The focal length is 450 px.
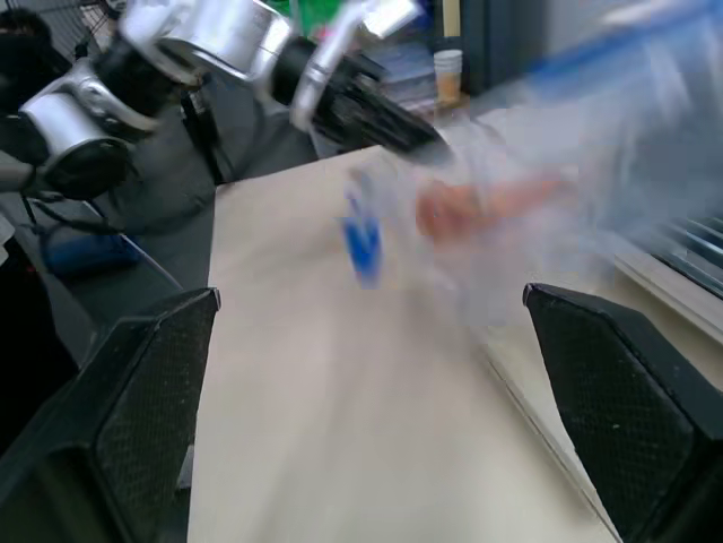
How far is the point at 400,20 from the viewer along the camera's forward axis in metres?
0.279

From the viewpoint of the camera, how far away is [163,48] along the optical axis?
0.992 ft

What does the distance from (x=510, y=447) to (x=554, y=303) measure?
0.647ft

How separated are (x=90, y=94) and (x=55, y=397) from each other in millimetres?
337

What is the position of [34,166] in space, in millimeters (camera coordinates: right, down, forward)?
(-239, -76, 329)

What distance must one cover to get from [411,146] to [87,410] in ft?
0.910

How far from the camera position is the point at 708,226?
0.970ft

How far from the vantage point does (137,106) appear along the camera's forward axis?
0.335 metres

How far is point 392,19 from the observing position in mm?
277

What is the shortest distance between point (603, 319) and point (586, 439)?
0.86 inches

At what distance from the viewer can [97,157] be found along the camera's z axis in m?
0.341

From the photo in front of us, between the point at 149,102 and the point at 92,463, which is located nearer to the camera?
the point at 92,463

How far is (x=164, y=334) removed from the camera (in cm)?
7.4

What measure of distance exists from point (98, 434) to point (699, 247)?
34.5 cm

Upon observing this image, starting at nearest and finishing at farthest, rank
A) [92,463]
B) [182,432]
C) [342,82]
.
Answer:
1. [92,463]
2. [182,432]
3. [342,82]

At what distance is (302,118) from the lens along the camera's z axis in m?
0.307

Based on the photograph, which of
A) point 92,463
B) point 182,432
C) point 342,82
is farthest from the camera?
point 342,82

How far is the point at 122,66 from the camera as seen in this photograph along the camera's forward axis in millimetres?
314

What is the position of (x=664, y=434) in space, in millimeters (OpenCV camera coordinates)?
(43, 23, 60)

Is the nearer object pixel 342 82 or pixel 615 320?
pixel 615 320

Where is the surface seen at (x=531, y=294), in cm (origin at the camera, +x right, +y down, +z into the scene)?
(4.1, 0.6, 10.1)

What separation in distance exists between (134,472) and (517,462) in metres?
0.236

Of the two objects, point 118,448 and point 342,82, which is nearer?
point 118,448
